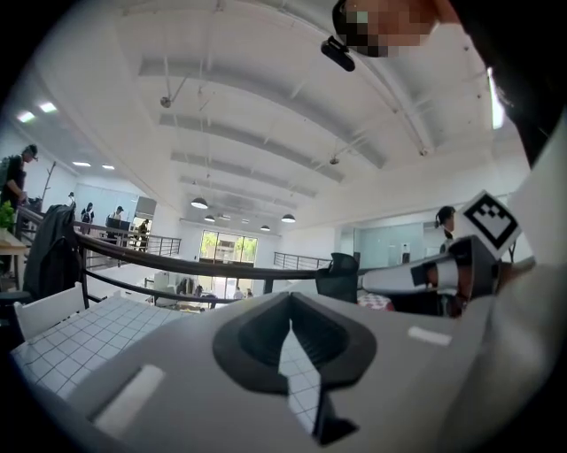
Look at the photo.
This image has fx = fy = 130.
Prompt: From the camera's point of view, how much farther is the spot at pixel (238, 233) than the spot at pixel (262, 184) (centimeters)? Roughly is fine. Digits only.
Response: 128

Prompt: how far away is the spot at pixel (188, 291) from the camera in this shot
(Unit: centimeters) Roughly is fine. Digits only.
Response: 459

Prompt: I need to know which of the spot at pixel (265, 180) and the spot at pixel (282, 151) is farther from the camera.
Response: spot at pixel (265, 180)

Prompt: Work out how far the spot at pixel (174, 193) is from the camera's viewpoint. (Unit: centimeters) Roughly is fine. Digits only.
Response: 416

Prompt: depth of the spot at pixel (261, 172)
(Unit: centimeters) Roughly is fine. Digits only.
Response: 423

